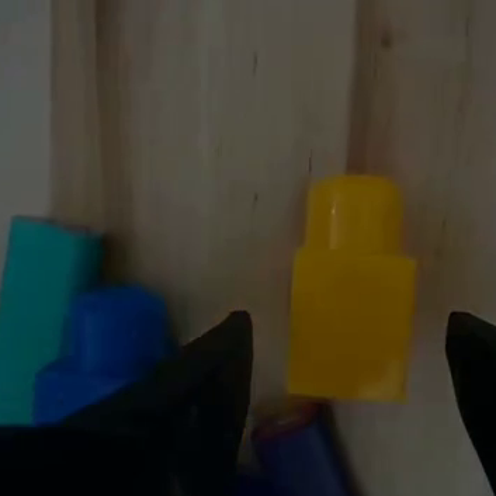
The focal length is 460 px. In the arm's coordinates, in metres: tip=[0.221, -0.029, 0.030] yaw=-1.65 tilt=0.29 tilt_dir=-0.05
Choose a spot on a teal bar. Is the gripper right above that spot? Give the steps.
Teal bar: pixel (30, 330)
Going straight down, the gripper lands at: (355, 328)
Error right in the image ≈ -0.096 m
Error up in the image ≈ -0.005 m
Image right, in the arm's axes = (cos(yaw), sin(yaw)) = (cos(-1.65), sin(-1.65)) = (-0.079, -0.997)
Image up, in the arm's axes = (-sin(yaw), cos(yaw)) = (0.997, -0.079)
Move = error right × image right + error up × image up = -0.096 × (-0.079, -0.997) + (-0.005) × (0.997, -0.079) = (0.003, 0.096) m
Target = tip + move = (0.221, -0.029) + (0.003, 0.096) = (0.224, 0.067) m
Length of the move = √(0.003² + 0.096²) = 0.096 m
Lined up (within 0.02 m)? 0.096 ≥ 0.02, so no
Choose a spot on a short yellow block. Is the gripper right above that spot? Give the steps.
Short yellow block: pixel (347, 294)
Going straight down, the gripper lands at: (355, 328)
Error right in the image ≈ -0.003 m
Error up in the image ≈ 0.009 m
Image right, in the arm's axes = (cos(yaw), sin(yaw)) = (cos(-1.65), sin(-1.65)) = (-0.079, -0.997)
Image up, in the arm's axes = (-sin(yaw), cos(yaw)) = (0.997, -0.079)
Move = error right × image right + error up × image up = -0.003 × (-0.079, -0.997) + 0.009 × (0.997, -0.079) = (0.009, 0.002) m
Target = tip + move = (0.221, -0.029) + (0.009, 0.002) = (0.230, -0.027) m
Length of the move = √(0.009² + 0.002²) = 0.009 m
Lined up (within 0.02 m)? 0.009 < 0.02, so yes
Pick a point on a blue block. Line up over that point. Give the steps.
Blue block: pixel (115, 344)
Going straight down, the gripper lands at: (355, 328)
Error right in the image ≈ -0.065 m
Error up in the image ≈ -0.006 m
Image right, in the arm's axes = (cos(yaw), sin(yaw)) = (cos(-1.65), sin(-1.65)) = (-0.079, -0.997)
Image up, in the arm's axes = (-sin(yaw), cos(yaw)) = (0.997, -0.079)
Move = error right × image right + error up × image up = -0.065 × (-0.079, -0.997) + (-0.006) × (0.997, -0.079) = (-0.001, 0.065) m
Target = tip + move = (0.221, -0.029) + (-0.001, 0.065) = (0.220, 0.036) m
Length of the move = √((-0.001)² + 0.065²) = 0.065 m
Already lined up (within 0.02 m)? 0.065 ≥ 0.02, so no
